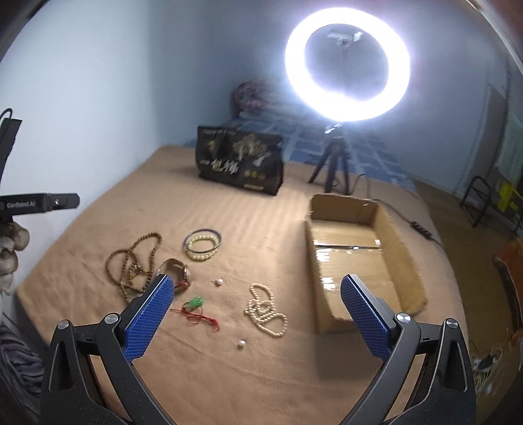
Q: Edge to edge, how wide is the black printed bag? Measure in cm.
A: 13.6 cm
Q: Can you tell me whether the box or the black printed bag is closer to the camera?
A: the box
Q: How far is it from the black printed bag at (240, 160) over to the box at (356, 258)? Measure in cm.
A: 33.6 cm
